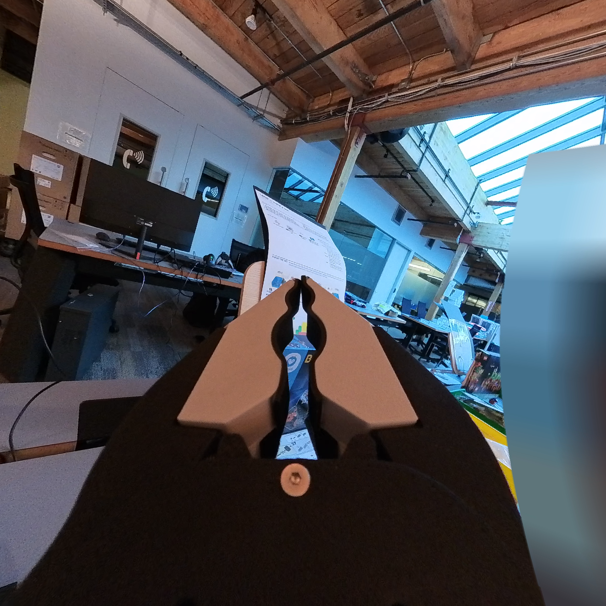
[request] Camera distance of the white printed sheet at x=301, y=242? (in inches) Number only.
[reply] 25.0
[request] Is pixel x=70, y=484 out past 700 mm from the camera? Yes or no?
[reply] no
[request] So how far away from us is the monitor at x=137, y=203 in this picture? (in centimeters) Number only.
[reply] 138.1
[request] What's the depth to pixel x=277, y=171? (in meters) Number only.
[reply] 4.780
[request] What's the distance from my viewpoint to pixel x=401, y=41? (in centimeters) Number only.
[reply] 257.1
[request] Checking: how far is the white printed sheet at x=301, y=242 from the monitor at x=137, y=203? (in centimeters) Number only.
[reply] 122.8
